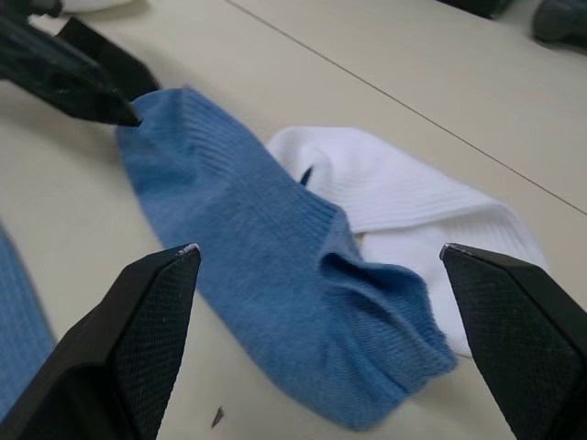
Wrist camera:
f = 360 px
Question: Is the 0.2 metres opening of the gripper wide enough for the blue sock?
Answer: yes

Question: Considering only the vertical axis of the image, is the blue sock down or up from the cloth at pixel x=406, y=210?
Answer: down

